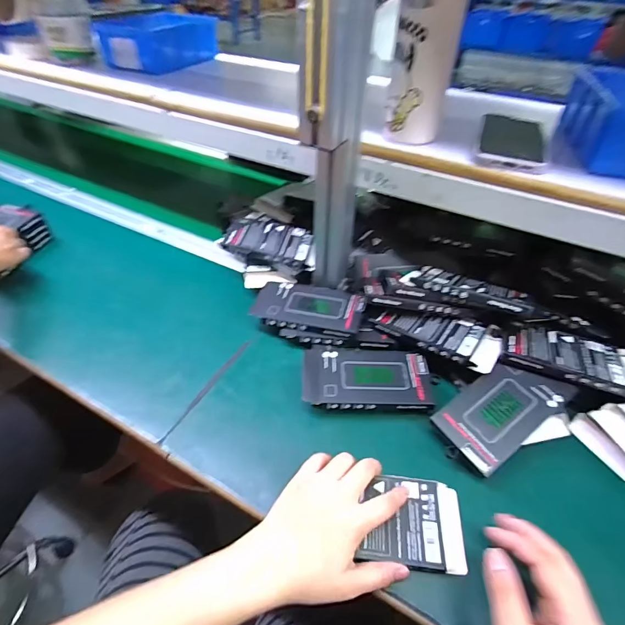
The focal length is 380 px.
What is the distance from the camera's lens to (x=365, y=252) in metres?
0.576

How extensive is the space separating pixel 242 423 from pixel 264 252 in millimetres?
253

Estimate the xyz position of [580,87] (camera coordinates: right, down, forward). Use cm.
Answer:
(32.6, -27.4, 46.2)

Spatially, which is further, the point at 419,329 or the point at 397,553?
the point at 419,329

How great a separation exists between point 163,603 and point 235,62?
0.843 m

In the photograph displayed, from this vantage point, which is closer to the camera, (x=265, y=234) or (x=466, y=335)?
(x=466, y=335)

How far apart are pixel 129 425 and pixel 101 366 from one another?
114 millimetres

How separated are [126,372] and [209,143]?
3.363ft

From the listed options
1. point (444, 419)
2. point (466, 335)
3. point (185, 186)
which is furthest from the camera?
point (185, 186)

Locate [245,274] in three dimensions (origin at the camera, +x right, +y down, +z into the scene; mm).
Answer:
(-102, -58, 582)

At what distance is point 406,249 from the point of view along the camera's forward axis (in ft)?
2.001

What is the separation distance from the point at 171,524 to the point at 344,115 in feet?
1.980

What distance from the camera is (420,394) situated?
1.460ft

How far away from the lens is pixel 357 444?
1.412 feet

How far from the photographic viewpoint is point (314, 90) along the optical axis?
35.5 centimetres

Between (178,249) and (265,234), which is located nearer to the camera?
(265,234)

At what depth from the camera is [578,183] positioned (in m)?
0.456

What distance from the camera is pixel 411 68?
393 mm

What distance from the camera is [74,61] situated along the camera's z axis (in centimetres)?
67.7

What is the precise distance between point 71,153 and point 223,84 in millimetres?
881

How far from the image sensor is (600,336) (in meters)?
0.459

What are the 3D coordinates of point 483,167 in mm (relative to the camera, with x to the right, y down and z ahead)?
(183, -156, 407)

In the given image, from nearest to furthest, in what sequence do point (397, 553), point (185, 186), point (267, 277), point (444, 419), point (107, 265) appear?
point (397, 553), point (444, 419), point (267, 277), point (107, 265), point (185, 186)
